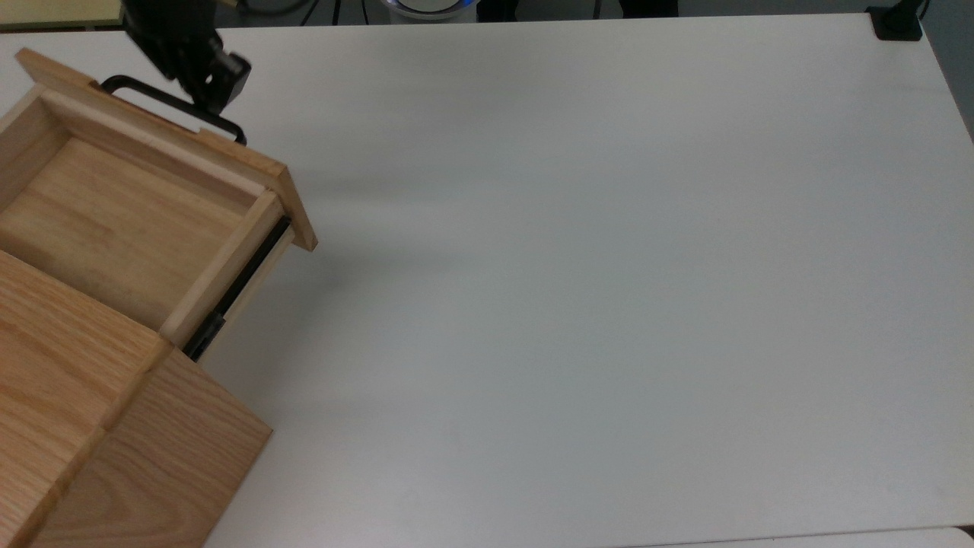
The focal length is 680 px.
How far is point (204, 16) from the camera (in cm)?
58.1
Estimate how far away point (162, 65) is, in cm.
65.6
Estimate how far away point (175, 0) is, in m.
0.55
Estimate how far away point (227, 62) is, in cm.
61.5
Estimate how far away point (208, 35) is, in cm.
59.6
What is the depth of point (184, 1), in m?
0.56
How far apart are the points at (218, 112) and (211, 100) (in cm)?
3.8
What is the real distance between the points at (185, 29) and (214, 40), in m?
0.03
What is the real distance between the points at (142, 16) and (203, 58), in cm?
6.1
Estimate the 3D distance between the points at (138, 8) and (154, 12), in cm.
1.1
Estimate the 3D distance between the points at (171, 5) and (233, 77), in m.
0.08
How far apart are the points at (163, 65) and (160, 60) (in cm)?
0.5
